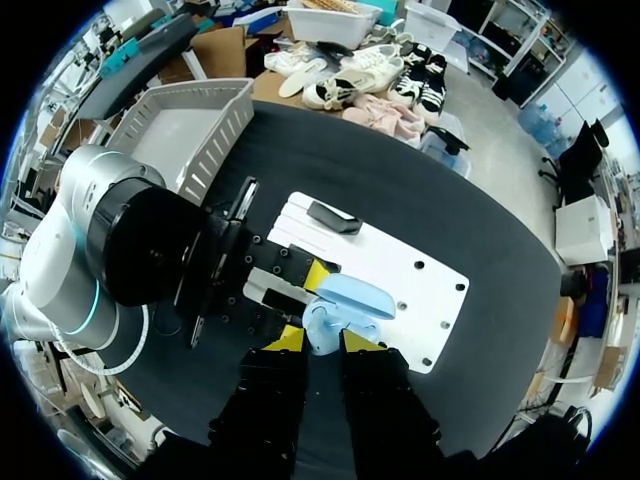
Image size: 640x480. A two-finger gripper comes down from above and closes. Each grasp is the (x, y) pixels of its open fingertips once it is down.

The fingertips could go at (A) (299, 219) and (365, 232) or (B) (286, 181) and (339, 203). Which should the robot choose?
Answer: A

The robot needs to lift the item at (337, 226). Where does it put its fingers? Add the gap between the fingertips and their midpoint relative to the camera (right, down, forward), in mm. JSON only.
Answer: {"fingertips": [[325, 237], [339, 209]], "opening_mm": 42, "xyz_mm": [11, -36, 270]}

